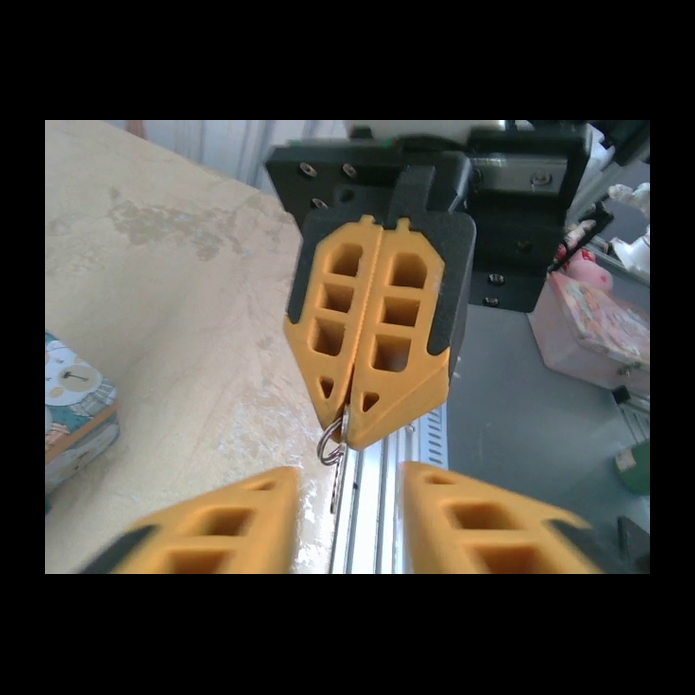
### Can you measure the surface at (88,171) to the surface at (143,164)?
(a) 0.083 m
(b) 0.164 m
(a) 0.083 m

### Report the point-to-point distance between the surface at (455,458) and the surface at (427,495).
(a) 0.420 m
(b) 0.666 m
(a) 0.420 m

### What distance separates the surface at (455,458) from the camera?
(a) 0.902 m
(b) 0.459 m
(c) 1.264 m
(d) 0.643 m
(b) 0.459 m

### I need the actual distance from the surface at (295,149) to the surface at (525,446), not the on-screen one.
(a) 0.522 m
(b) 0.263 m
(a) 0.522 m

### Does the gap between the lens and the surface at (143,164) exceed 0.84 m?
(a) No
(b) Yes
(a) No

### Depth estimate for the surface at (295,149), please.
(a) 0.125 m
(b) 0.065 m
(a) 0.125 m

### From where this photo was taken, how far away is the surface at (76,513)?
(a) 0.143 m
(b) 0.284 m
(b) 0.284 m

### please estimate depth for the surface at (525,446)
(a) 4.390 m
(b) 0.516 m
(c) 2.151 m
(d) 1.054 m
(b) 0.516 m

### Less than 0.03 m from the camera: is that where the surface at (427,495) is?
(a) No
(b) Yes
(a) No

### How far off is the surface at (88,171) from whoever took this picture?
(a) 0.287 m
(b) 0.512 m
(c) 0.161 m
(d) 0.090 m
(b) 0.512 m

